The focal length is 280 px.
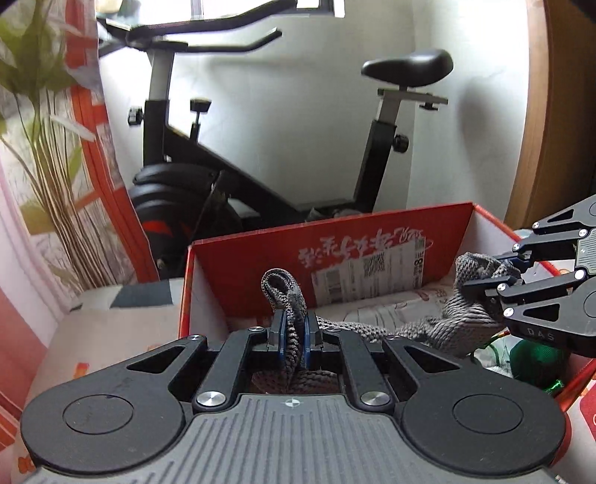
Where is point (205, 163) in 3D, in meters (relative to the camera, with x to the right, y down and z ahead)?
(-0.223, -0.218, 0.656)

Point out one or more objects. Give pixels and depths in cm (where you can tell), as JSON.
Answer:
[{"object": "plant", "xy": [44, 148]}, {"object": "exercise bike", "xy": [223, 185], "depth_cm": 67.3}, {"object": "table", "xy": [111, 328], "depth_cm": 30.3}, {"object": "open red cardboard box", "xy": [260, 268]}, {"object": "grey knitted cloth", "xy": [440, 328], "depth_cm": 16.1}]

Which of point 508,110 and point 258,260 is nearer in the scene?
point 258,260

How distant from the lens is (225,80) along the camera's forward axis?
768 mm

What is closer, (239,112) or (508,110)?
(508,110)

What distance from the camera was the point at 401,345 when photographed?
0.276ft

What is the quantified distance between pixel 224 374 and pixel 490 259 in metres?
0.19

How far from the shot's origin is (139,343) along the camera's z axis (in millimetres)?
285

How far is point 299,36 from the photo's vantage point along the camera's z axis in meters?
0.70

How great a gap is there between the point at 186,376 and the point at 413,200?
43.56 inches

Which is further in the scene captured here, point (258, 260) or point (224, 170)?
point (224, 170)

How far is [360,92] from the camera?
2.700 feet

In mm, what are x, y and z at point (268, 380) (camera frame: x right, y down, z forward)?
(-12, 61, 119)

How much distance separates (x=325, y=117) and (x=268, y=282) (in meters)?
0.86

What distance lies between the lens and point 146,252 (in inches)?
23.87

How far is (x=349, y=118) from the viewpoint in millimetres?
873

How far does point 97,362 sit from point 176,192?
0.50 m

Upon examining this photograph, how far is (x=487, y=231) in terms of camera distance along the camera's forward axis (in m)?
0.25
